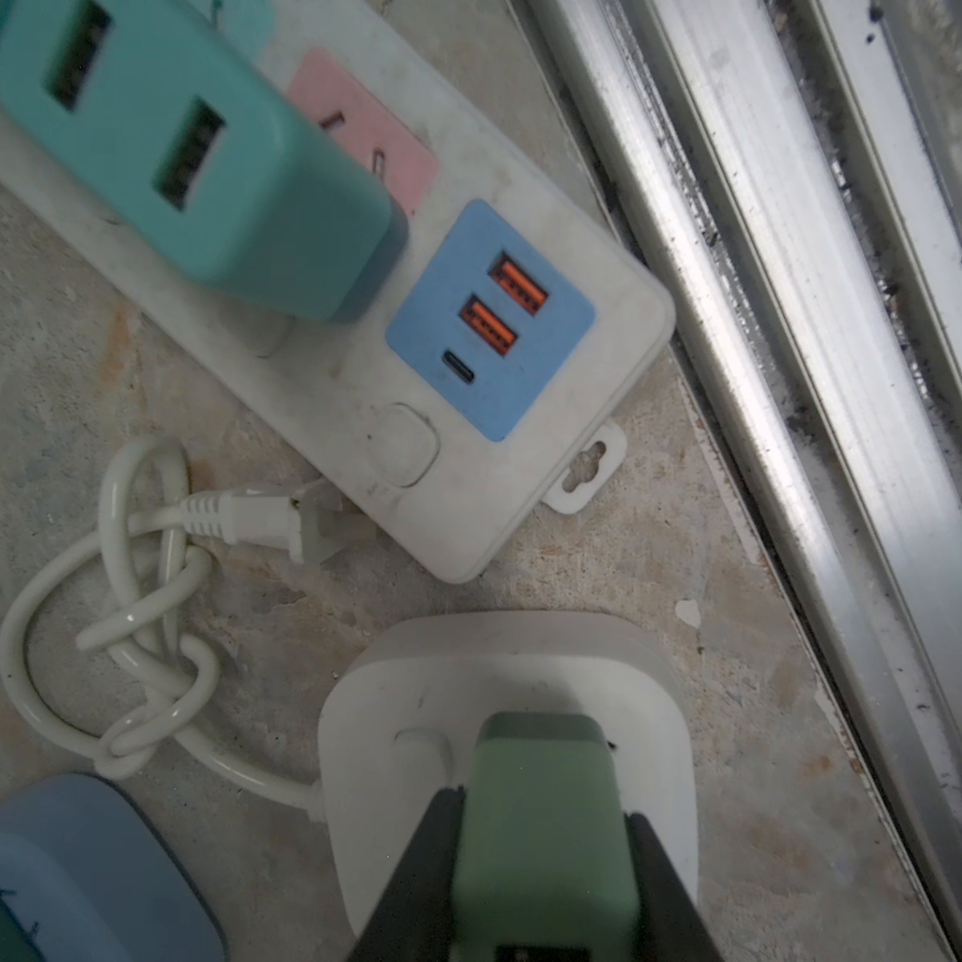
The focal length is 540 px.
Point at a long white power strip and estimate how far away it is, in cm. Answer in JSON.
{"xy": [448, 486], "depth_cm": 12.2}
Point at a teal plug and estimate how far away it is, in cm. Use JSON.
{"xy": [116, 78], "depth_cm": 6.9}
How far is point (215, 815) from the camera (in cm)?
18.9
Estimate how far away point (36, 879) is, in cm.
16.6
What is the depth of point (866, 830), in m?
0.159
